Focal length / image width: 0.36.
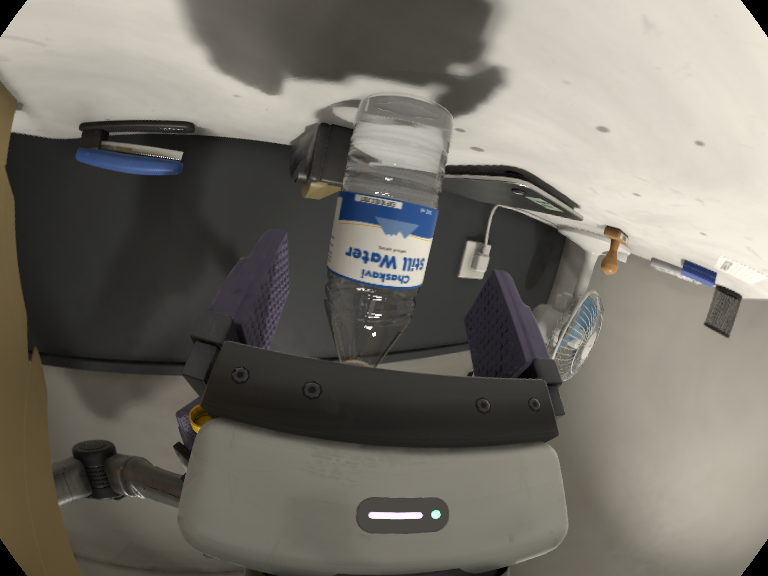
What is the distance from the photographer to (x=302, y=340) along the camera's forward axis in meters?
0.475

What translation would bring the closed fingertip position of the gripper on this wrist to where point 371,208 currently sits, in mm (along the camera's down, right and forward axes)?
(-39, -8, 12)

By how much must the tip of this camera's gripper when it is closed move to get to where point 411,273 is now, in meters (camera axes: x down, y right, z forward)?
(-0.005, 0.015, 0.029)

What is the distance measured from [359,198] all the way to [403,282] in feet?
0.176

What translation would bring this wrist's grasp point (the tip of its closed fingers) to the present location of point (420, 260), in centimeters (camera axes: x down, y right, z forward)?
(-1.2, 2.0, 3.1)

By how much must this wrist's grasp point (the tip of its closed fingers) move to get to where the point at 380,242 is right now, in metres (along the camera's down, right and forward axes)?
(-0.021, -0.003, 0.016)

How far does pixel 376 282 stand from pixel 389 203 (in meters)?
0.044

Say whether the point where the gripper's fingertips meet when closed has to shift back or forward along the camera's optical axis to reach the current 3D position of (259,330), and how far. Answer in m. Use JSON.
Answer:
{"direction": "back", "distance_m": 0.037}

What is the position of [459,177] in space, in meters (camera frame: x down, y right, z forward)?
(-0.125, 0.085, 0.288)

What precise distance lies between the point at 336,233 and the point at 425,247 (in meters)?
0.054

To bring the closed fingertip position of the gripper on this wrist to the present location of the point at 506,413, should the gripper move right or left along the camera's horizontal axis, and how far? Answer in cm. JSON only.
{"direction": "right", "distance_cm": 3.1}

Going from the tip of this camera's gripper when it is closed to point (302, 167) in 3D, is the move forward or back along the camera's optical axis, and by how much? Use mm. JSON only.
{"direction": "forward", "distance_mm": 148}

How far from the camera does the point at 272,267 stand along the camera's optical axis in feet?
0.329

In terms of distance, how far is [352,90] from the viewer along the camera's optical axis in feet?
0.438

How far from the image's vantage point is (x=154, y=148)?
193mm

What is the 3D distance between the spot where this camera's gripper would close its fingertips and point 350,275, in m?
0.032

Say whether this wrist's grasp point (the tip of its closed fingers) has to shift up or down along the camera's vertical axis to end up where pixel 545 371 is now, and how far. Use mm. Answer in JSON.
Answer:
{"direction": "down", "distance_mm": 33}

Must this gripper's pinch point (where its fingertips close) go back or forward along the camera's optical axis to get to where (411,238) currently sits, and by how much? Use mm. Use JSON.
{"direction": "forward", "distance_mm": 20}

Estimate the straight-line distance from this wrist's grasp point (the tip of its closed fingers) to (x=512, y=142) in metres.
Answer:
0.137

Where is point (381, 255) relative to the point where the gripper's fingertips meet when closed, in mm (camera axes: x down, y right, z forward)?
(-14, -3, 19)
